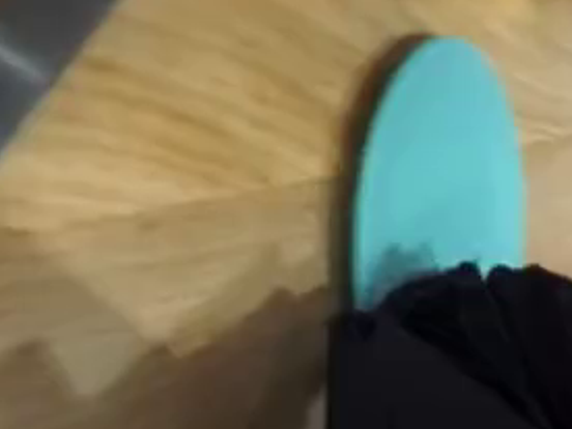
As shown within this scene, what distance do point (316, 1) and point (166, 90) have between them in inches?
2.12

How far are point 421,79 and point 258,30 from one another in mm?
62

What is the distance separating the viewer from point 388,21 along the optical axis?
202mm

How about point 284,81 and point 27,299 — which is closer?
point 27,299

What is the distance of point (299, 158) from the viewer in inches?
6.69

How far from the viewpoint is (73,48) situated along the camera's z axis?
110mm

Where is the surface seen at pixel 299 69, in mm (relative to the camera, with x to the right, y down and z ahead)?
(3, -32, 169)

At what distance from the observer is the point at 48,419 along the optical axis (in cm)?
11.7

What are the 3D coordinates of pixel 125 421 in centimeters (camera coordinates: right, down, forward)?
(-2.7, 3.6, 13.0)

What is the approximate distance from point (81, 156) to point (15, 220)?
1.5 cm

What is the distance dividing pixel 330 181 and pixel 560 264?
201mm

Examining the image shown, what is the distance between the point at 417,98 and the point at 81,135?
0.106 meters

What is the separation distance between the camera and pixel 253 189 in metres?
0.156

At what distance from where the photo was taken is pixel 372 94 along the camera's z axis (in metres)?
0.196

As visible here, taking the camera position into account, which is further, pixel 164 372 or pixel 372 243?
pixel 372 243

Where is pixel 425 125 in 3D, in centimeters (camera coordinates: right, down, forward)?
(3.9, -2.4, 20.6)

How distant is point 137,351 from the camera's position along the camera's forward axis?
0.131m

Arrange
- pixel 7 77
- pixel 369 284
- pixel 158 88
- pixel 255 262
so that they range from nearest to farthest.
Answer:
1. pixel 7 77
2. pixel 158 88
3. pixel 255 262
4. pixel 369 284

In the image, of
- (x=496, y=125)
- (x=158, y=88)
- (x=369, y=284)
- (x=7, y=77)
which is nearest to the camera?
(x=7, y=77)

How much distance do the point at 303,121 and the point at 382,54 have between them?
42 mm

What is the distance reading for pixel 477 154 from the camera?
0.236 meters

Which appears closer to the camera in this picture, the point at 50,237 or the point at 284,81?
the point at 50,237

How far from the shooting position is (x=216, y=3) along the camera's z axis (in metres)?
0.146
